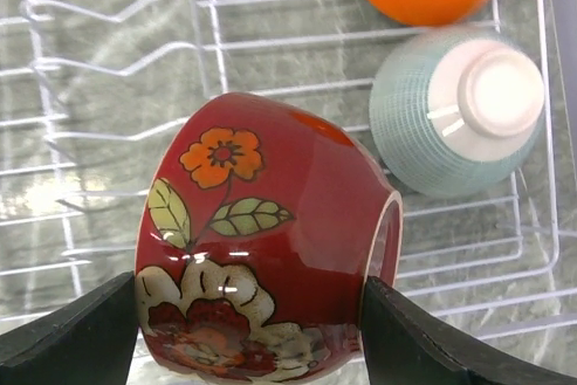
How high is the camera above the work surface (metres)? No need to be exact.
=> 0.32 meters
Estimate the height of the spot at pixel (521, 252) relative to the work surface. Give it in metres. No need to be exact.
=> 0.00 meters
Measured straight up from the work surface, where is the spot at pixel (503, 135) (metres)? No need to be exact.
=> 0.08 meters
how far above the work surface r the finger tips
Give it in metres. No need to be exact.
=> 0.17 meters
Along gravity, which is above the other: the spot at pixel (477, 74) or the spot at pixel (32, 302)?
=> the spot at pixel (477, 74)
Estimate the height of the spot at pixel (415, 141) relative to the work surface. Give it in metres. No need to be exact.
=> 0.05 meters
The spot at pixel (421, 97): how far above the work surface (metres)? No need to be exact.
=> 0.06 meters
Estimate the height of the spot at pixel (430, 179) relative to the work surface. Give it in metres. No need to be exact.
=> 0.05 meters
